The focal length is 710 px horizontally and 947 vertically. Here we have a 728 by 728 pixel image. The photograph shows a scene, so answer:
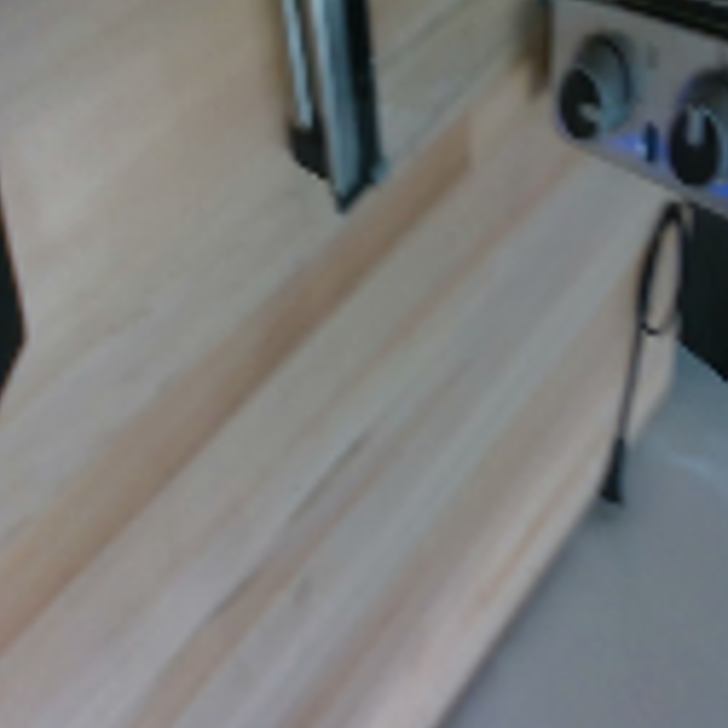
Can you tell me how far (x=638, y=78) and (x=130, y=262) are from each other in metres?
0.265

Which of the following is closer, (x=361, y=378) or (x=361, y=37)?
(x=361, y=37)

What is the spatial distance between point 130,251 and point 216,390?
71mm

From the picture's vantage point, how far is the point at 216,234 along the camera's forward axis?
313mm

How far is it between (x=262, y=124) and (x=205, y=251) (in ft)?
0.160

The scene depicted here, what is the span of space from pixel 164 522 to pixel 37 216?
0.417 ft

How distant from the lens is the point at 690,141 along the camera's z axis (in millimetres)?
351

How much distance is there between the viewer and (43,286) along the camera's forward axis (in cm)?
26.7

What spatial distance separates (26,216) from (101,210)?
0.089ft

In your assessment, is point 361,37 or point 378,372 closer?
point 361,37

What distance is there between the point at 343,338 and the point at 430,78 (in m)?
0.113

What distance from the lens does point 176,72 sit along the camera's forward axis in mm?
279

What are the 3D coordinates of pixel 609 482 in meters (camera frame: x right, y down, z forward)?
(0.249, 0.090, 0.728)

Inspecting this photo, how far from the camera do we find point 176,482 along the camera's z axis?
1.106 ft

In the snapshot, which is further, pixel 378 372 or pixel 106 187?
pixel 378 372

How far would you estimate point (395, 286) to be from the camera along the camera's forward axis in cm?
40.9

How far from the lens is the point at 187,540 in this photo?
35.2cm

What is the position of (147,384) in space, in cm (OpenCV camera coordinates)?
(-9.4, 0.7, 31.1)

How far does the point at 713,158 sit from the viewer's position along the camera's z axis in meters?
0.343

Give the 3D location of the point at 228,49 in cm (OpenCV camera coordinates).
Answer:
(-5.5, -9.6, 29.2)

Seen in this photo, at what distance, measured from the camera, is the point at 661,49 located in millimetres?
361
